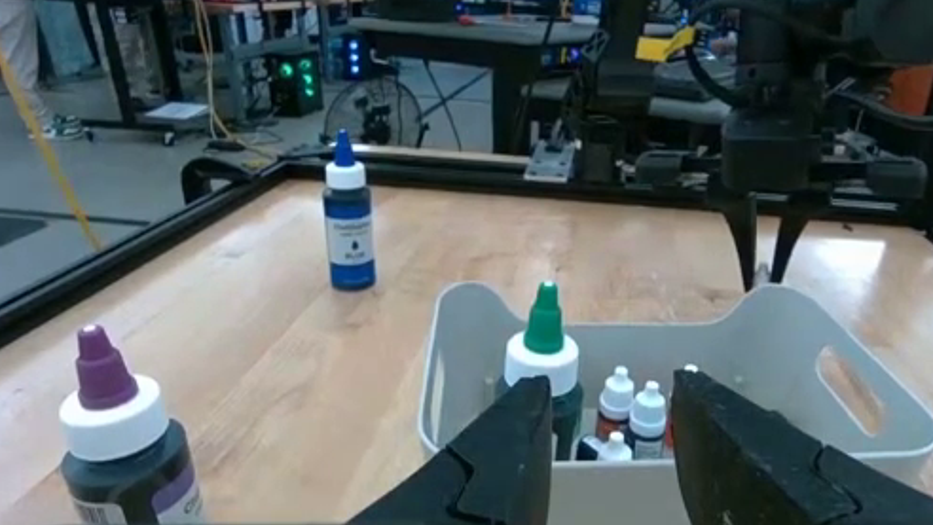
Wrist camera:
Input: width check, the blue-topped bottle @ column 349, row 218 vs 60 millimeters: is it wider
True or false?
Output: false
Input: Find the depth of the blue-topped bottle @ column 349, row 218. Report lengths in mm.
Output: 437 millimeters
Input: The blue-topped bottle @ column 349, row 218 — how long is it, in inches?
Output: 5 inches
